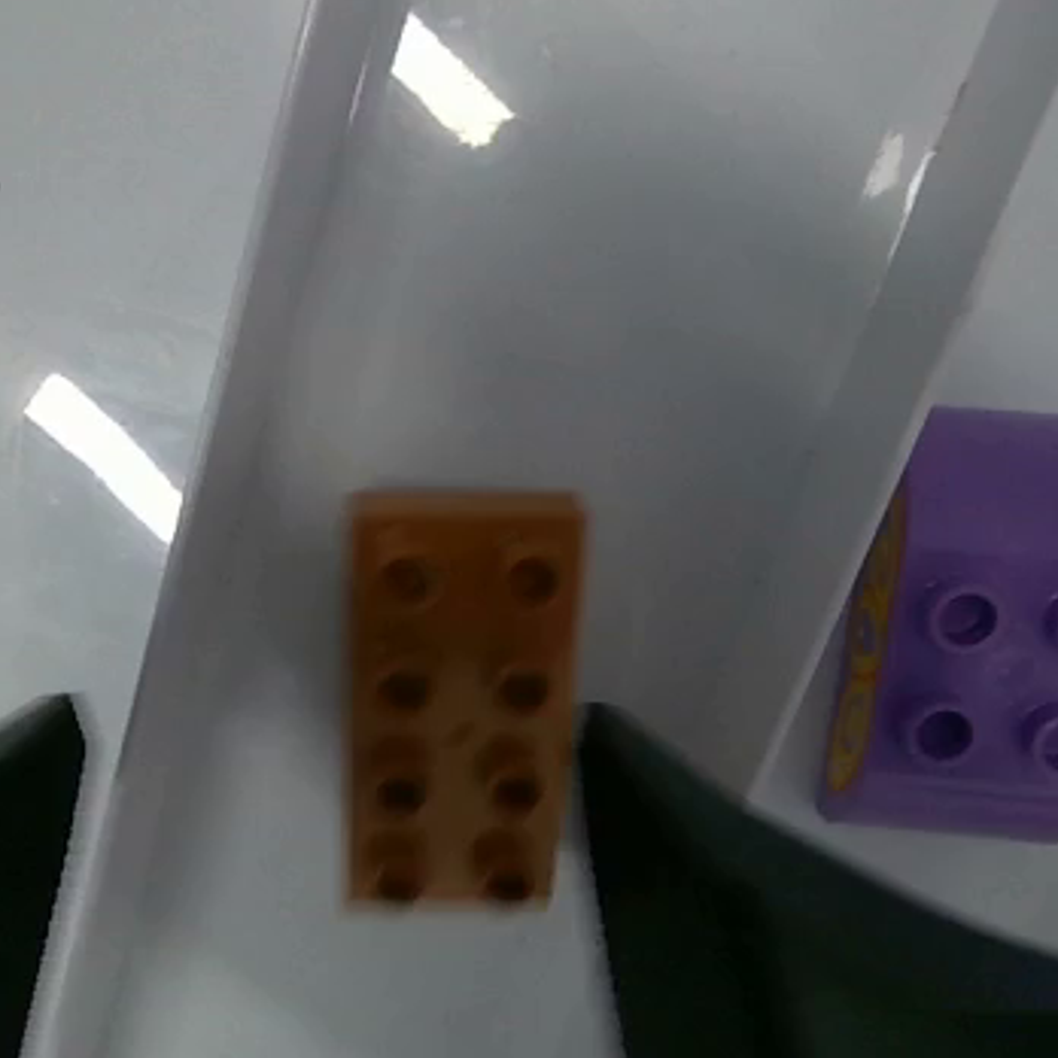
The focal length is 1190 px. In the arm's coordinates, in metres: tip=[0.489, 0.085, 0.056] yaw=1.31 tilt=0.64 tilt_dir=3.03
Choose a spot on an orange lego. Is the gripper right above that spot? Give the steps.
Orange lego: pixel (460, 573)
Where the gripper would land: (339, 689)
Error right in the picture ≈ 0.015 m
Error up in the picture ≈ 0.016 m
Picture right, in the arm's axes = (cos(yaw), sin(yaw)) = (cos(1.31), sin(1.31)) = (0.258, 0.966)
Picture up, in the arm's axes = (-sin(yaw), cos(yaw)) = (-0.966, 0.258)
Move = error right × picture right + error up × picture up = 0.015 × (0.258, 0.966) + 0.016 × (-0.966, 0.258) = (-0.012, 0.019) m
New position = tip + move = (0.489, 0.085) + (-0.012, 0.019) = (0.477, 0.104) m
Length of the move = √((-0.012)² + 0.019²) = 0.022 m
Lined up (within 0.02 m)? 0.022 ≥ 0.02, so no
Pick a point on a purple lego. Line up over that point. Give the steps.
Purple lego: pixel (1007, 570)
Where the gripper would land: (339, 689)
Error right in the picture ≈ 0.085 m
Error up in the picture ≈ 0.020 m
Picture right, in the arm's axes = (cos(yaw), sin(yaw)) = (cos(1.31), sin(1.31)) = (0.258, 0.966)
Picture up, in the arm's axes = (-sin(yaw), cos(yaw)) = (-0.966, 0.258)
Move = error right × picture right + error up × picture up = 0.085 × (0.258, 0.966) + 0.020 × (-0.966, 0.258) = (0.003, 0.087) m
New position = tip + move = (0.489, 0.085) + (0.003, 0.087) = (0.492, 0.172) m
Length of the move = √(0.003² + 0.087²) = 0.087 m
Lined up before moving (within 0.02 m)? 0.087 ≥ 0.02, so no
